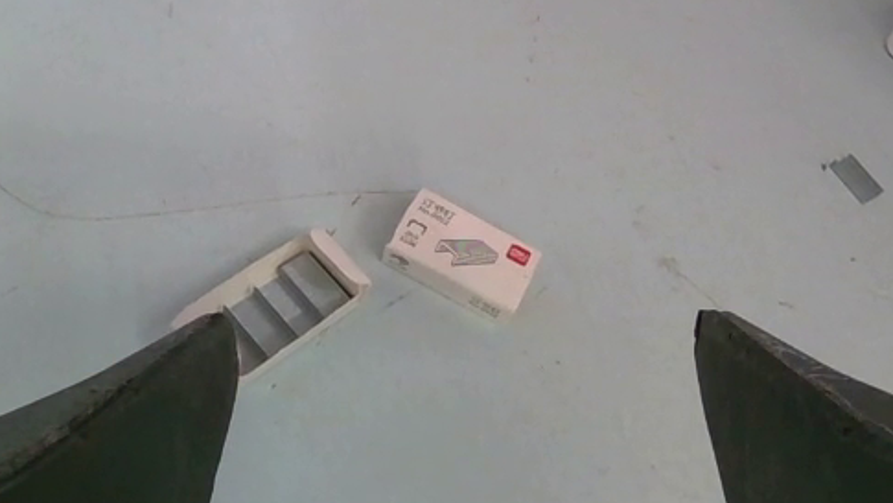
Input: I need the width of the small white labelled box.
Output: Somewhere near 0.031 metres.
Input: If you measured the small white labelled box with a tape, what would you get along its longest side?
Output: About 0.053 metres.
Input: Compute the depth of the small white labelled box in camera coordinates.
Output: 0.298 metres or so.
